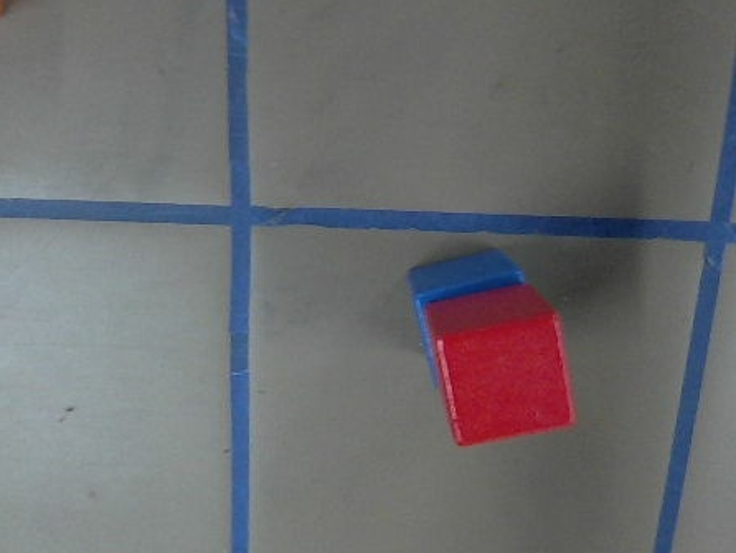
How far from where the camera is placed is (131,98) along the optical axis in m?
0.371

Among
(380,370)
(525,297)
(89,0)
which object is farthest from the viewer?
(380,370)

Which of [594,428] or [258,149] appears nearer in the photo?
[258,149]

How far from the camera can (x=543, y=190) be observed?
38.7cm

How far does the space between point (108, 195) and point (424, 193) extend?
0.159 meters

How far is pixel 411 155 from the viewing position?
381 mm

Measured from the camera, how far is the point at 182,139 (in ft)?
1.233

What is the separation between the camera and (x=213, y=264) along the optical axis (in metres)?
0.390

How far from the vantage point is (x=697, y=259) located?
0.397 m

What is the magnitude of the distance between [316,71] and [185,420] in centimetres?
19.4

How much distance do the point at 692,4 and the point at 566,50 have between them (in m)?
0.059

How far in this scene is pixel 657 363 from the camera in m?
0.410

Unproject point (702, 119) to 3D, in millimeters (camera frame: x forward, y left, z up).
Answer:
(382, -159, 75)

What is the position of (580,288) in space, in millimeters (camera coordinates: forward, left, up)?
(399, -107, -6)

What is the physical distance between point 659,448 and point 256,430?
0.714ft

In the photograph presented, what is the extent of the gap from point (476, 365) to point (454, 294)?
1.93 inches

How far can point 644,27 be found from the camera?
14.62 inches

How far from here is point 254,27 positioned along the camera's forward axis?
0.365 metres

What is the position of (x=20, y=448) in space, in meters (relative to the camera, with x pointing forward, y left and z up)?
(0.410, 0.192, -0.095)

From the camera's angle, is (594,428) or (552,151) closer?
(552,151)

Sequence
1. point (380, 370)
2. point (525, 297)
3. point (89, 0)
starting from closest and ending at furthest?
point (525, 297) < point (89, 0) < point (380, 370)

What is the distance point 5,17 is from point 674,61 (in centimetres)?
31.6
